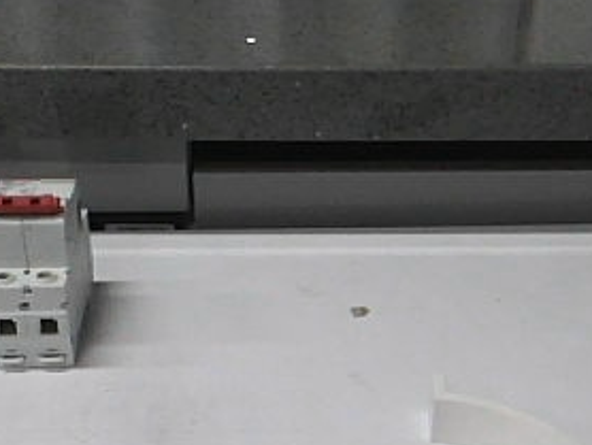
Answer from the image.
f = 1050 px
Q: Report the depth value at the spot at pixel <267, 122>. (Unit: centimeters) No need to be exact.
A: 54 cm.
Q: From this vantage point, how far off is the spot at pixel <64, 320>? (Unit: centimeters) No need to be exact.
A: 44 cm.
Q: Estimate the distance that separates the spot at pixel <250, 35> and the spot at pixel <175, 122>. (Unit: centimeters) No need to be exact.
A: I get 8 cm.
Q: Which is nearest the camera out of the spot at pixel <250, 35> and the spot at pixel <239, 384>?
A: The spot at pixel <239, 384> is closer to the camera.
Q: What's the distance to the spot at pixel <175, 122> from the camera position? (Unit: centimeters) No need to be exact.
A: The camera is 54 cm from the spot at pixel <175, 122>.
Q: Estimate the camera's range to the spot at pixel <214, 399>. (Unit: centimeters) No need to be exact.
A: Its depth is about 44 cm.
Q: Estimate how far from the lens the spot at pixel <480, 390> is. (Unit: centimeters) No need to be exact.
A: Estimated at 45 cm.
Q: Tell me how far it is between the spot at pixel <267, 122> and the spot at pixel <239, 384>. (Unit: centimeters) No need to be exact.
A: About 15 cm.
